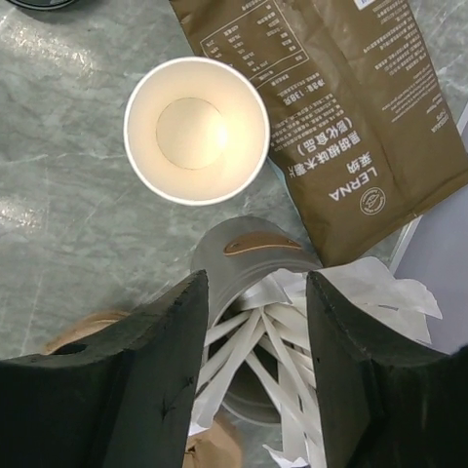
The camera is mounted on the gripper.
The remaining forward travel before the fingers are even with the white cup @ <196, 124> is 200 millimeters.
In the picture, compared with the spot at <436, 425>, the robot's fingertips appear higher.
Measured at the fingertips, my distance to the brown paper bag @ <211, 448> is 278 millimeters.
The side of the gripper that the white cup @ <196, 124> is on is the left.
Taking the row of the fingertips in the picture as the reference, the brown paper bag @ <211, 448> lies below it.
